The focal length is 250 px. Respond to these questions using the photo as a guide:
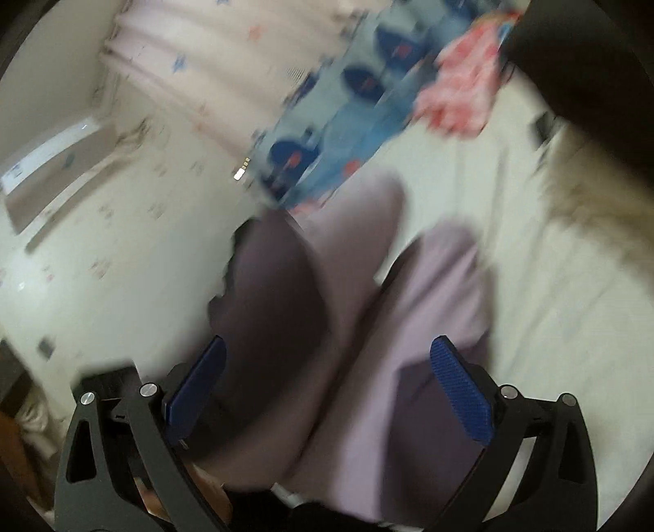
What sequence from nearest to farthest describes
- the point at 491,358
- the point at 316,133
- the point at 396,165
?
1. the point at 491,358
2. the point at 396,165
3. the point at 316,133

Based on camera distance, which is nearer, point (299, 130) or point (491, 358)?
point (491, 358)

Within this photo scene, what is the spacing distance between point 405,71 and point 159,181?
1619 millimetres

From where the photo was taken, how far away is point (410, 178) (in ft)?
2.059

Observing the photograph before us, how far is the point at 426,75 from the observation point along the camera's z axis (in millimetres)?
656

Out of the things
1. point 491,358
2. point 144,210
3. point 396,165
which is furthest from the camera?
point 144,210

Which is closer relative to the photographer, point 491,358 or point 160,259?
point 491,358

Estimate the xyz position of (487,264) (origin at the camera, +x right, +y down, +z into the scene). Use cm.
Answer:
(19.7, -0.3, 25.7)

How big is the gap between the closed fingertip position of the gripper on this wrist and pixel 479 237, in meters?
0.286

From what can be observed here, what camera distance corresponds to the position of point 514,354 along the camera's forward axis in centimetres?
17.5

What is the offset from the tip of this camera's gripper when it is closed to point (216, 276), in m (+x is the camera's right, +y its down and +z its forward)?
(-0.637, 0.021, 1.274)

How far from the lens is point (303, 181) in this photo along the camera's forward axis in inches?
45.61

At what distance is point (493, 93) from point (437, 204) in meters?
0.399

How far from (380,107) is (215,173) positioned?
3.584 feet

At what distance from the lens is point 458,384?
0.270ft

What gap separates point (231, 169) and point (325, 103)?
599 millimetres

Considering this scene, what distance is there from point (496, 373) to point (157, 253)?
5.064ft

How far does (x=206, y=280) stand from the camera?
53.13 inches

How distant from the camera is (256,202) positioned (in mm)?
1470

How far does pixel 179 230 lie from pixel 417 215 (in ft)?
4.627

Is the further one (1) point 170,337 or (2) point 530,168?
(1) point 170,337

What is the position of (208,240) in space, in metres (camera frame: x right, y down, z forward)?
(-0.733, -0.172, 1.486)

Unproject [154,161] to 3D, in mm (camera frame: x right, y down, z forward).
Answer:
(-1252, -779, 1444)

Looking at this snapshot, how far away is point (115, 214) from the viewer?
114.3 cm

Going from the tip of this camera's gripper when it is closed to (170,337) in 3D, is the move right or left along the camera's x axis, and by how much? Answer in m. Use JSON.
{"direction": "left", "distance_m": 0.776}

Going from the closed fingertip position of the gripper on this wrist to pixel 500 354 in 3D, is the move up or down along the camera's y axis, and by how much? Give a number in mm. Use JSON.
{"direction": "down", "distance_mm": 47}

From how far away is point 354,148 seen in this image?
101.8cm
